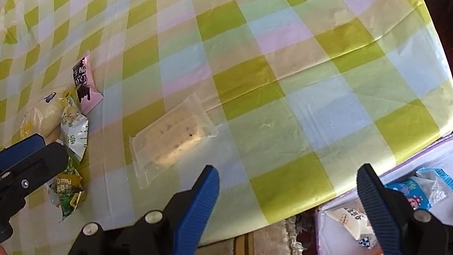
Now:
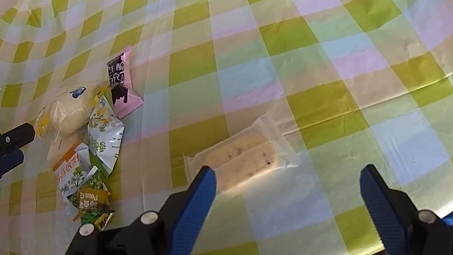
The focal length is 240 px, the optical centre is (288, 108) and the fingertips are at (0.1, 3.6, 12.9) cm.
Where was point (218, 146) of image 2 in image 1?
[153, 125]
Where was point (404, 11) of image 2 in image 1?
out of view
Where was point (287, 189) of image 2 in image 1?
[210, 157]
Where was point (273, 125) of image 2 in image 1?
[198, 102]
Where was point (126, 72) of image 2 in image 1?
[88, 73]
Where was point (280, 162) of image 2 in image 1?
[200, 134]
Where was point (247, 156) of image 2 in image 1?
[174, 130]
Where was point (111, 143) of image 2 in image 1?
[79, 135]
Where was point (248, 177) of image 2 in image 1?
[175, 149]
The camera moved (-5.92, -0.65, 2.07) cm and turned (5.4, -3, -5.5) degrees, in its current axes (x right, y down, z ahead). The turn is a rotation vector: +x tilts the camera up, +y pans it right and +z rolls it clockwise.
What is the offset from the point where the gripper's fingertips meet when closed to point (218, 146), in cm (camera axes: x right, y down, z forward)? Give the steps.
In image 1: (153, 125)
Lens distortion: too large to triangulate
Depth ≈ 17.0 cm
Right of the camera ≈ -5.2 cm
Down from the camera ≈ 2.8 cm
From the fingertips = (right, down, depth) - fingertips = (-5.2, 2.8, 17.0) - (0.1, 3.6, 12.9) = (-5.3, -0.8, 4.1) cm
Would closing now pinch that exact spot? no
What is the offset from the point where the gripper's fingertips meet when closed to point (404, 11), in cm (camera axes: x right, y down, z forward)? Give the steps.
In image 1: out of view, so can't triangulate
Depth ≈ 24.2 cm
Right of the camera ≈ 13.6 cm
Down from the camera ≈ -11.4 cm
From the fingertips = (right, down, depth) - fingertips = (13.6, -11.4, 24.2) - (0.1, 3.6, 12.9) = (13.5, -15.0, 11.3) cm
Would closing now pinch that exact spot? no
